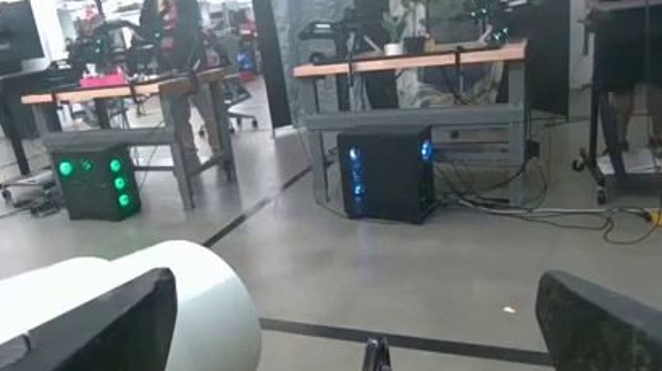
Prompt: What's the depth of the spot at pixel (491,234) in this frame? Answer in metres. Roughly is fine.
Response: 2.6 meters

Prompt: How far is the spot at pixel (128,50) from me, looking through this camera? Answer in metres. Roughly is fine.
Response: 3.2 meters

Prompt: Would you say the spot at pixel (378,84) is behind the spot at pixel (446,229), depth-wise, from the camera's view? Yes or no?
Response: Yes

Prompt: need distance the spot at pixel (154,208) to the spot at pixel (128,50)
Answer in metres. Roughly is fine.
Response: 1.0 meters

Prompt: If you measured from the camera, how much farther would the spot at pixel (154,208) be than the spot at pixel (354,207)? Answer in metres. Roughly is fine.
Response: 0.5 meters

